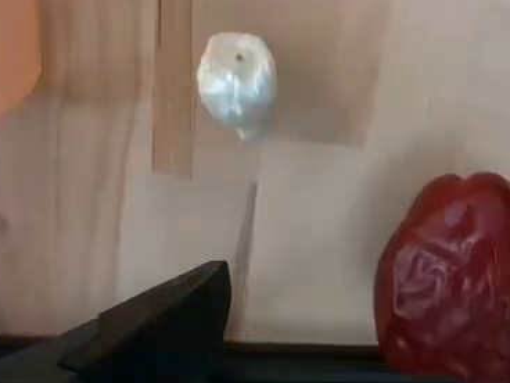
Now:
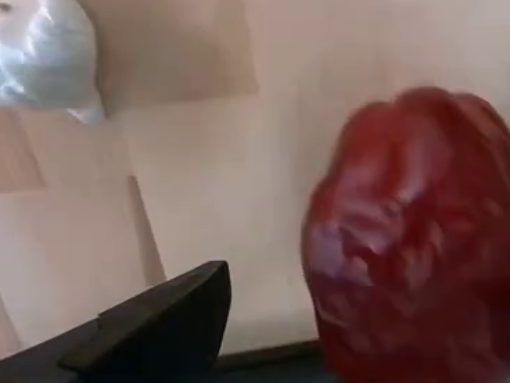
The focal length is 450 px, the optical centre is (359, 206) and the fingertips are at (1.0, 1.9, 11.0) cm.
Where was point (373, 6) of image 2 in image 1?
[457, 108]
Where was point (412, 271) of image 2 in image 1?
[469, 291]
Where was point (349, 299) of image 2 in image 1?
[419, 302]
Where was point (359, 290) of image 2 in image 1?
[428, 297]
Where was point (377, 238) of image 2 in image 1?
[448, 264]
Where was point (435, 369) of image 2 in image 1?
[469, 364]
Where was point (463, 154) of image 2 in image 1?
out of view
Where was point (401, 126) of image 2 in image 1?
[474, 194]
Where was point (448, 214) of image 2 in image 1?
[499, 258]
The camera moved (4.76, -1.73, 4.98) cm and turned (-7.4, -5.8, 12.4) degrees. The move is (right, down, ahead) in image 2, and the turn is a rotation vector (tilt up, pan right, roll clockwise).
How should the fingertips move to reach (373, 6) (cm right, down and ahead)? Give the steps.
Same point in image 1: (457, 108)
Lens distortion: small
Without the rotation = (457, 108) rotated by (7.4, 5.8, -12.4) degrees = (479, 16)
Shift in x = 479 − 373 = 106 px
Pixels from centre = 479 − 359 = 120 px
Depth = (focal length × move right − pixels from centre × move ahead) ÷ shift = (450 × 4.76 − 120 × 4.98) ÷ 106 = (2142 − 597.6) ÷ 106 = 1544.4 ÷ 106 = 14.6 cm
Right of the camera = (x − centre x) × depth ÷ focal length = (373 − 359) × 14.6 ÷ 450 = 0.5 cm
Down from the camera = (y − centre y) × depth ÷ focal length = (6 − 206) × 14.6 ÷ 450 = -6.5 cm
Offset = (right, down, depth) − fingertips = (0.5, -6.5, 14.6) − (1.0, 1.9, 11.0) = (-0.5, -8.4, 3.6) cm
Is that point where the fingertips would close? no
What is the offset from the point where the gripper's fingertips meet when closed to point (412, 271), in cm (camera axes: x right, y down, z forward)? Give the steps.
Same point in image 1: (469, 291)
Lens distortion: small
Without the rotation = (469, 291) rotated by (7.4, 5.8, -12.4) degrees = (527, 203)
Shift in x = 527 − 412 = 115 px
Pixels from centre = 527 − 359 = 168 px
Depth = (focal length × move right − pixels from centre × move ahead) ÷ shift = (450 × 4.76 − 168 × 4.98) ÷ 115 = (2142 − 836.64) ÷ 115 = 1305.36 ÷ 115 = 11.4 cm
Right of the camera = (x − centre x) × depth ÷ focal length = (412 − 359) × 11.4 ÷ 450 = 1.3 cm
Down from the camera = (y − centre y) × depth ÷ focal length = (271 − 206) × 11.4 ÷ 450 = 1.6 cm
Offset = (right, down, depth) − fingertips = (1.3, 1.6, 11.4) − (1.0, 1.9, 11.0) = (0.3, -0.3, 0.4) cm
Is that point where the fingertips would close? yes
